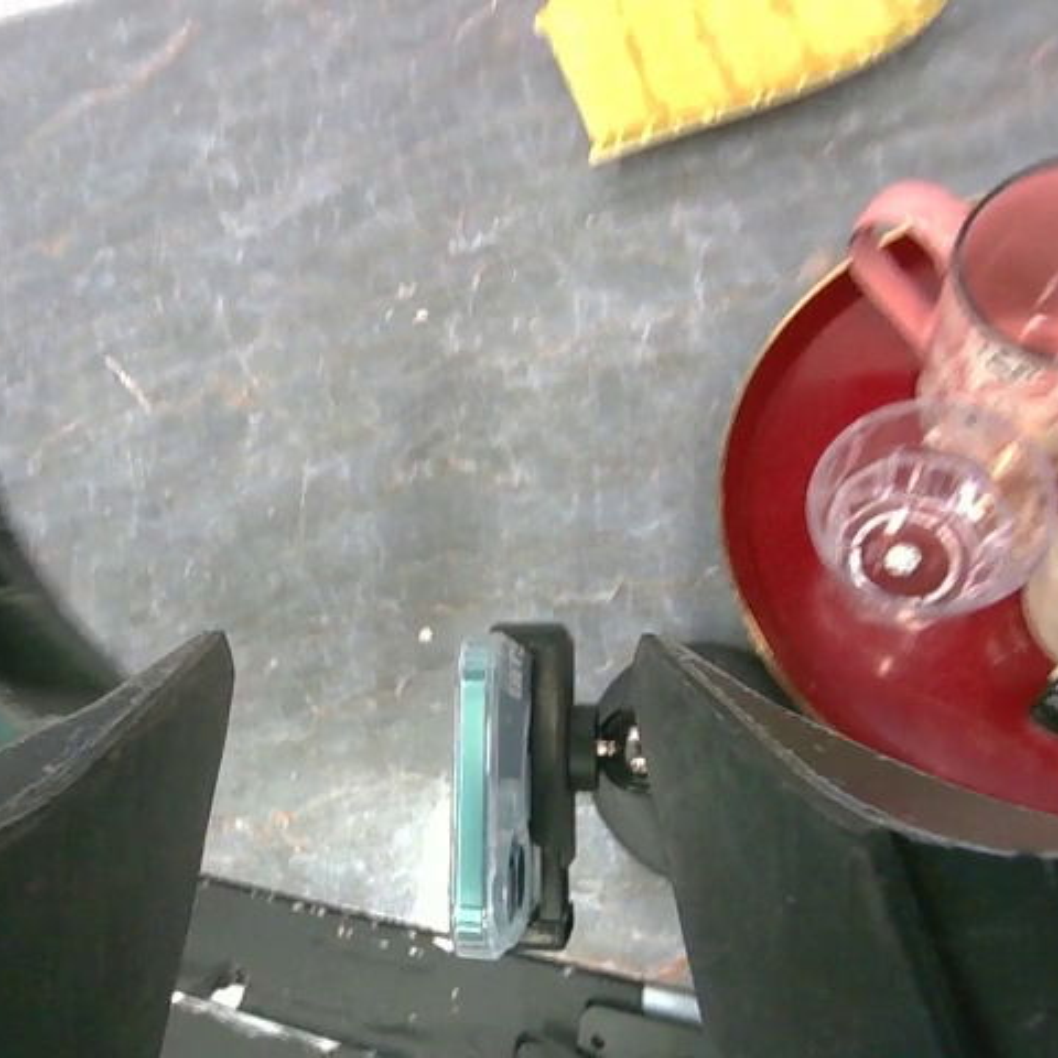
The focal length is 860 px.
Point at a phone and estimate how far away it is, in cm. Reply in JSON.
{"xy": [494, 902], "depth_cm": 19.2}
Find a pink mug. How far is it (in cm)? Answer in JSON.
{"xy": [1037, 325], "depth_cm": 34.8}
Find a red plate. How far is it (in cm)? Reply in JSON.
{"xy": [940, 695], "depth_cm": 38.1}
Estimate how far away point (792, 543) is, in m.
0.423
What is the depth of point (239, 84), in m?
0.670
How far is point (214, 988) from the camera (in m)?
0.469
